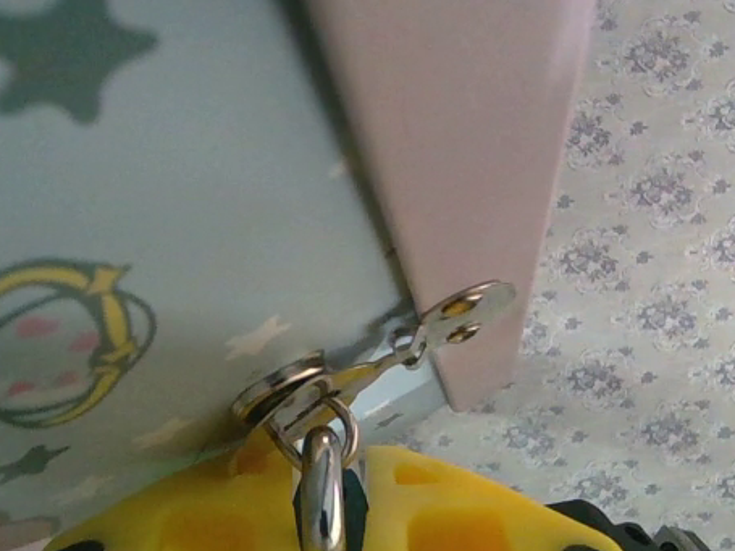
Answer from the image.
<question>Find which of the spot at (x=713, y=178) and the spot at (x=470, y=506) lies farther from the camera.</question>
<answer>spot at (x=713, y=178)</answer>
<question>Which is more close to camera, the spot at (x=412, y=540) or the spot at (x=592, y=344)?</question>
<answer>spot at (x=412, y=540)</answer>
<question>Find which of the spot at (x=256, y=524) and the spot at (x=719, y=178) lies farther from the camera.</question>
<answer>spot at (x=719, y=178)</answer>
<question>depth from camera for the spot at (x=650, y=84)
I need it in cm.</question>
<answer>55.2</answer>
